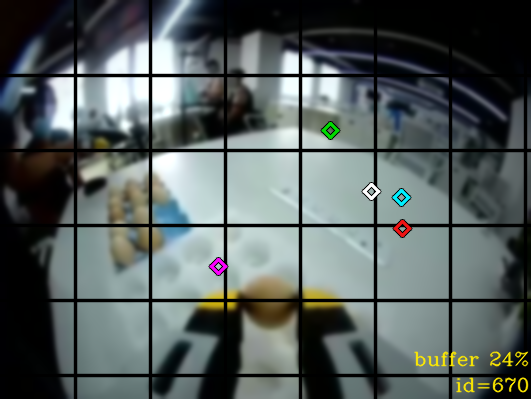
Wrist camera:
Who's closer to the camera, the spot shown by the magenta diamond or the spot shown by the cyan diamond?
spot shown by the magenta diamond
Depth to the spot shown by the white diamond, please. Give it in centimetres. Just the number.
42.6
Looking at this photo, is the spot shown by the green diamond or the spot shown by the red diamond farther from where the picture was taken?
spot shown by the green diamond
